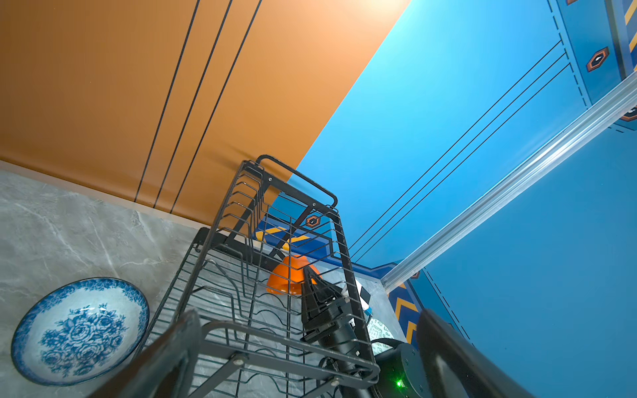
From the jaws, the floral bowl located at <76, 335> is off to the left as seen in the photo.
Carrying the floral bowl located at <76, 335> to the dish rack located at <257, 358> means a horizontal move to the right in the frame.
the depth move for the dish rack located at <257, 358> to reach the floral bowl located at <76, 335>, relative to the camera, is farther
